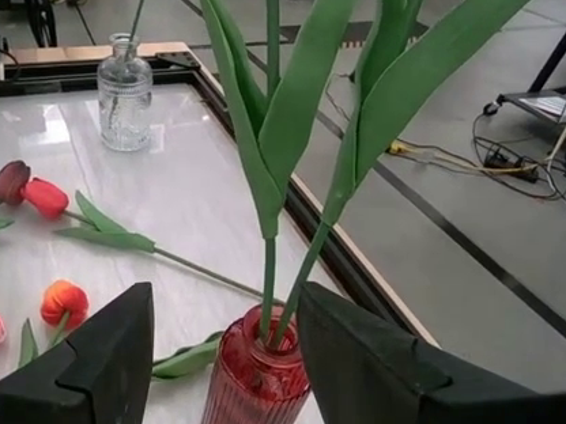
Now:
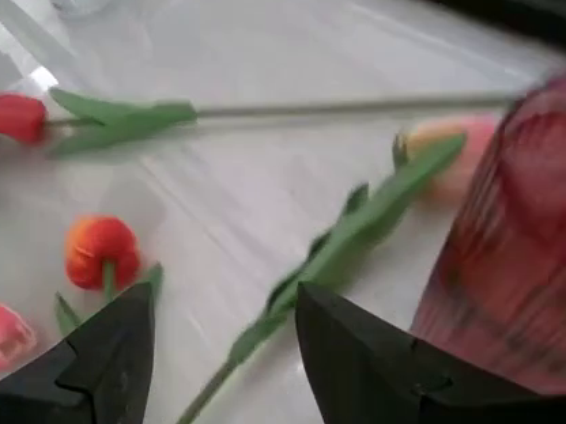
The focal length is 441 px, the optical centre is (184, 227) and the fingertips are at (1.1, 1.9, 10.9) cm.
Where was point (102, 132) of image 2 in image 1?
[96, 234]
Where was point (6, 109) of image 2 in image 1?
[44, 192]
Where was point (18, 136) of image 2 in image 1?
[43, 211]
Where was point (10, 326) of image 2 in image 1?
out of view
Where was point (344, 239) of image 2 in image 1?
[195, 353]
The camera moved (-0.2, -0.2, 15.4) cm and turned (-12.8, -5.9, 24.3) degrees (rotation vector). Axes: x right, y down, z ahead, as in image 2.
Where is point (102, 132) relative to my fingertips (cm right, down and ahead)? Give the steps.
Same point in image 1: (96, 234)
Lens distortion: small
With the camera's turn undone = (96, 234) rotated by (12.8, 5.9, -24.3) degrees = (130, 164)
Parallax in y = 164 - 132 = 32 px
Pixels from centre = 164 - 227 = -63 px
Depth = (focal length * move down - pixels from centre * move ahead) / parallax = (441 * (-0.2) - (-63) * 15.4) / 32 = (-88.2 - (-970.2)) / 32 = 882 / 32 = 27.6 cm
Right of the camera = (x - centre x) * depth / focal length = (102 - 184) * 27.6 / 441 = -5.1 cm
Down from the camera = (y - centre y) * depth / focal length = (132 - 227) * 27.6 / 441 = -5.9 cm
From the fingertips = (right, down, depth) - fingertips = (-5.1, -5.9, 27.6) - (1.1, 1.9, 10.9) = (-6.2, -7.8, 16.7) cm
Between the fingers? no
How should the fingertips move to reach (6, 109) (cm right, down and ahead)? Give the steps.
Same point in image 1: (44, 192)
Lens distortion: small
With the camera's turn undone = (44, 192) rotated by (12.8, 5.9, -24.3) degrees = (66, 147)
Parallax in x = 66 - 6 = 60 px
Pixels from centre = 66 - 184 = -118 px
Depth = (focal length * move right - pixels from centre * move ahead) / parallax = (441 * (-0.2) - (-118) * 15.4) / 60 = (-88.2 - (-1817.2)) / 60 = 1729 / 60 = 28.8 cm
Right of the camera = (x - centre x) * depth / focal length = (6 - 184) * 28.8 / 441 = -11.6 cm
Down from the camera = (y - centre y) * depth / focal length = (109 - 227) * 28.8 / 441 = -7.7 cm
From the fingertips = (right, down, depth) - fingertips = (-11.6, -7.7, 28.8) - (1.1, 1.9, 10.9) = (-12.7, -9.6, 17.9) cm
Between the fingers? no
